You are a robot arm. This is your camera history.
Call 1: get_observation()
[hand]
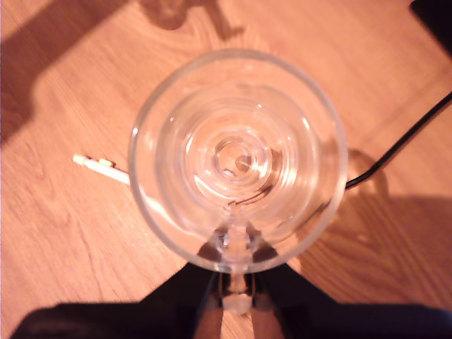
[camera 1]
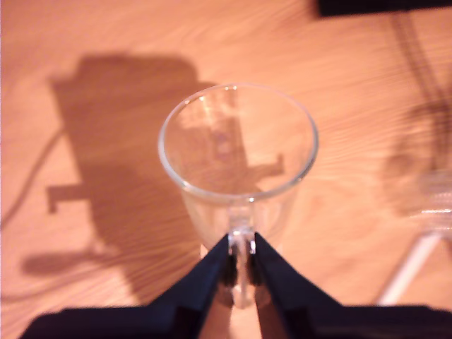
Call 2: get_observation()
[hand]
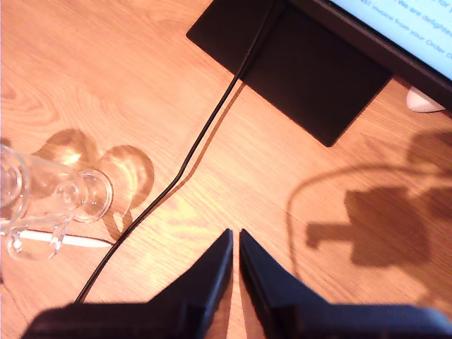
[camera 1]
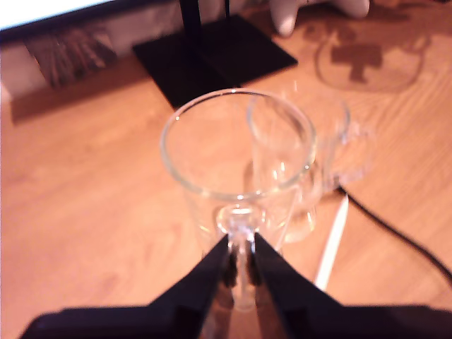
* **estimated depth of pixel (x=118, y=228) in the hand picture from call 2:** 32.0 centimeters
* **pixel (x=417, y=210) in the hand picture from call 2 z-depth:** 27.2 centimeters
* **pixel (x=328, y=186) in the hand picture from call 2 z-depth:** 28.8 centimeters
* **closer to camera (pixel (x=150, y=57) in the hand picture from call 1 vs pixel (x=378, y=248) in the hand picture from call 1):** pixel (x=378, y=248) in the hand picture from call 1
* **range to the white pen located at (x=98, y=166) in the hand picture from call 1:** 26.4 centimeters
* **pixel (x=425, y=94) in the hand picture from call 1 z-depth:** 24.5 centimeters
